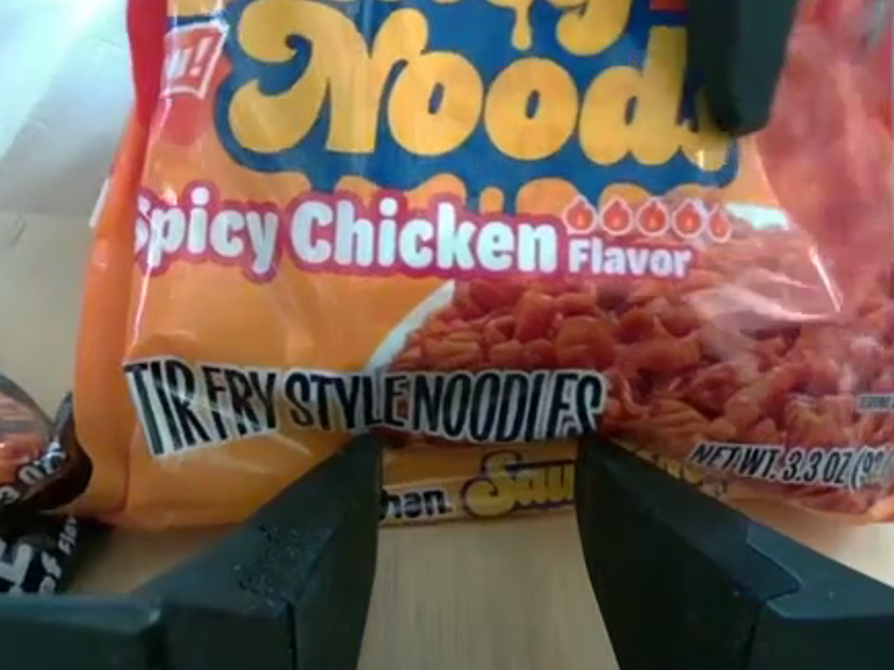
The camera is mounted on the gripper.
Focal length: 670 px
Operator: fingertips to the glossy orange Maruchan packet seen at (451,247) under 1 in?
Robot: no
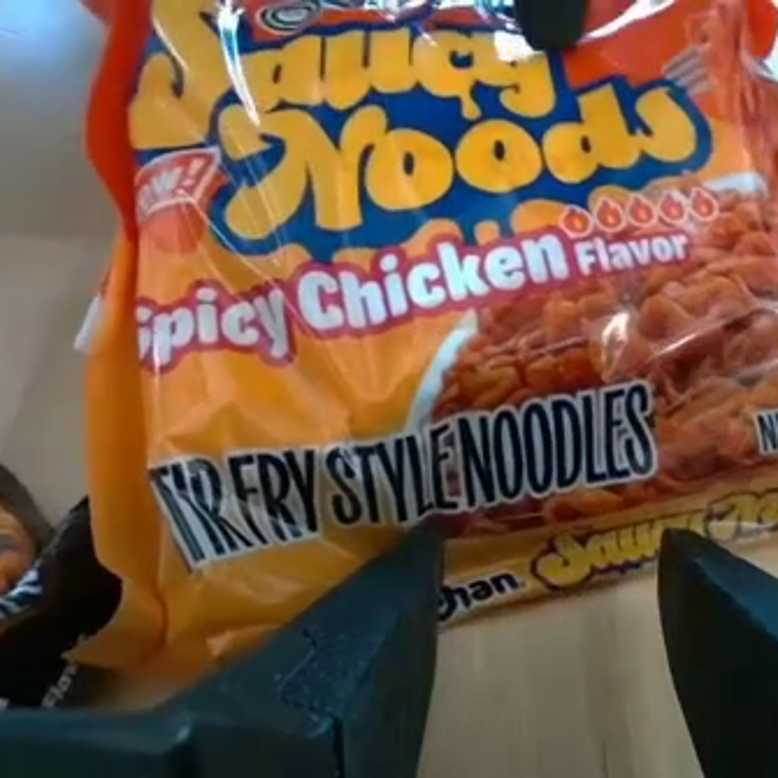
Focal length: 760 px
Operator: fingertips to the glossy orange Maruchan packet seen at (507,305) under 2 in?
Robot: yes
